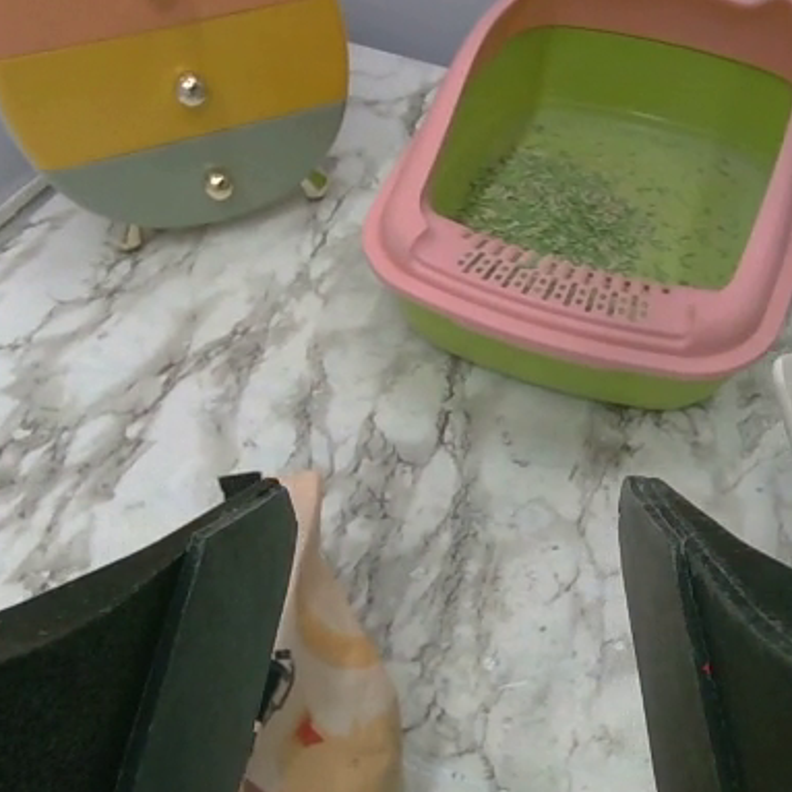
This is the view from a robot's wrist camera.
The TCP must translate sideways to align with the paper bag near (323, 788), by 2 in to the left.
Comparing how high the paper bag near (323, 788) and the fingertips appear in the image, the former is lower.
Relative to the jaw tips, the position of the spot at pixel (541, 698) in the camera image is lower.
